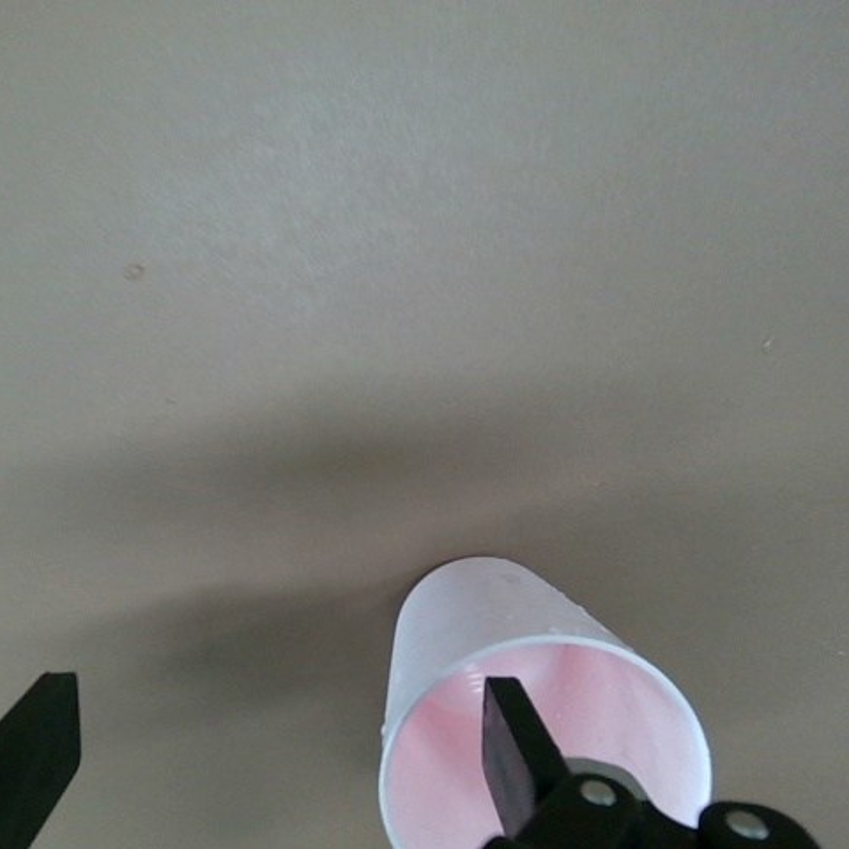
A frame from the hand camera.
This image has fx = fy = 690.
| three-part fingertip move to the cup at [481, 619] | Right: 49 mm, up: 15 mm and forward: 9 mm |
